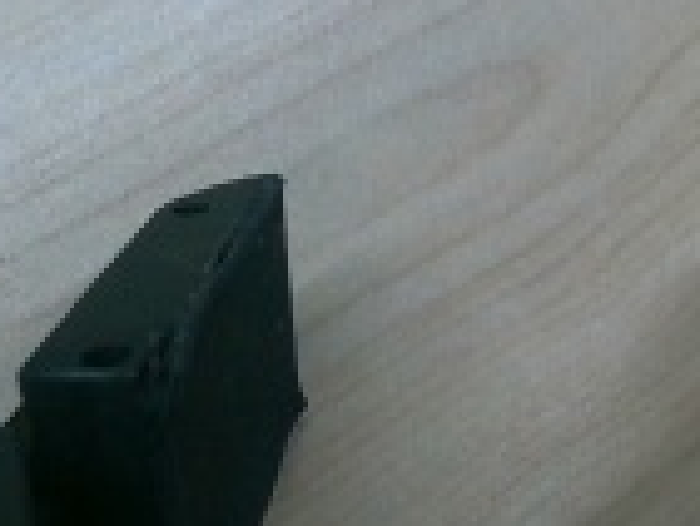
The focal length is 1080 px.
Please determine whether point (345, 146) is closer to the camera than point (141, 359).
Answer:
no
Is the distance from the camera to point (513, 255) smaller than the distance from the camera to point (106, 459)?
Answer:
no
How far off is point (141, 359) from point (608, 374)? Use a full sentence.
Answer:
The distance from point (608, 374) to point (141, 359) is 2.2 inches.
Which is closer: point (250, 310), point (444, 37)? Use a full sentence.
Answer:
Of point (250, 310) and point (444, 37), the lower depth value goes to point (250, 310).
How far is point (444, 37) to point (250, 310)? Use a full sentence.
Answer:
The straight-line distance between point (444, 37) and point (250, 310) is 1.8 inches.
